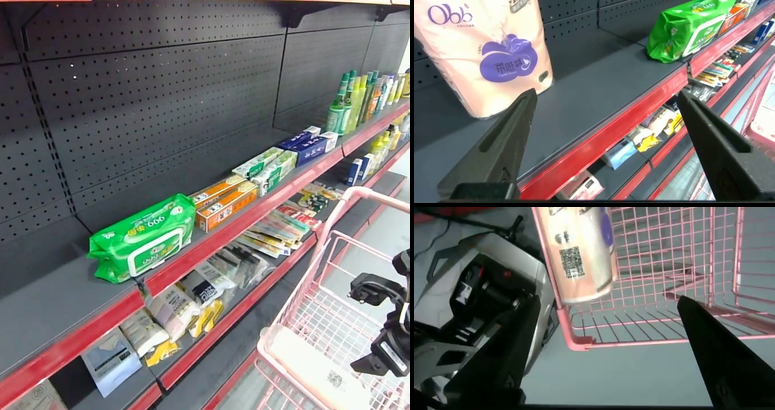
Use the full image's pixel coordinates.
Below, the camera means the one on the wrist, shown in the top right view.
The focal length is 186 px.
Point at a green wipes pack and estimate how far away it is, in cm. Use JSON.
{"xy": [691, 31], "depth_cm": 36.1}
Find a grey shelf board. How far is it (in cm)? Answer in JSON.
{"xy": [600, 84], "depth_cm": 36.6}
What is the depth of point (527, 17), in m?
0.262
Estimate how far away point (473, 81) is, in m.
0.268
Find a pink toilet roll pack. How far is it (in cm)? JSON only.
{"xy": [493, 56], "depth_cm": 25.8}
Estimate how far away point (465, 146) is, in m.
0.278
